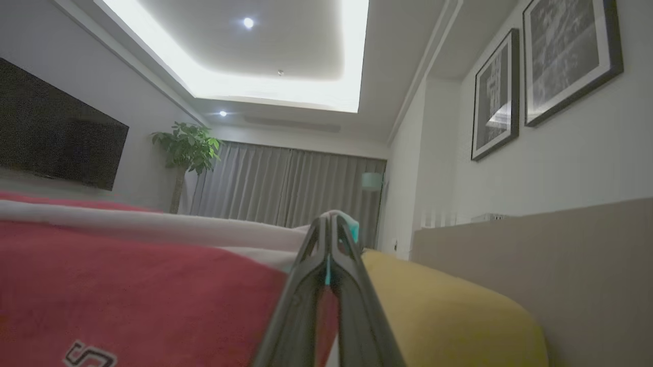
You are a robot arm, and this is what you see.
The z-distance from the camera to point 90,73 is 223.3 centimetres.
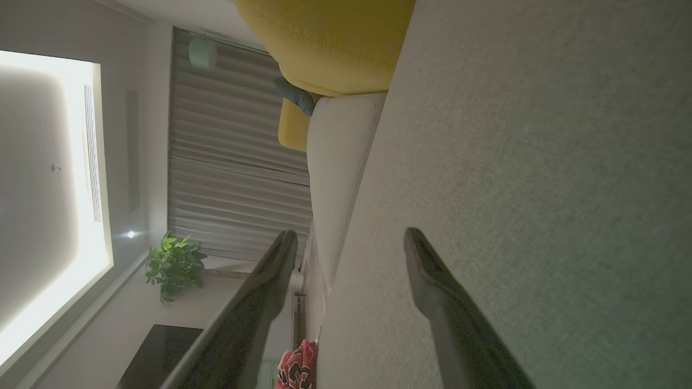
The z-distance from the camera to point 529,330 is 12.5 centimetres.
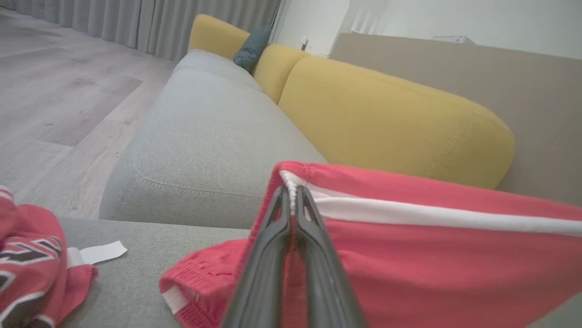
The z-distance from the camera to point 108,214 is 36.1 centimetres.
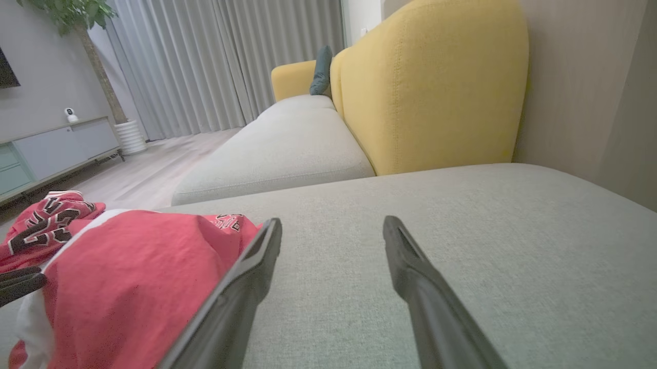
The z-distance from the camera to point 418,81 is 50.6 centimetres.
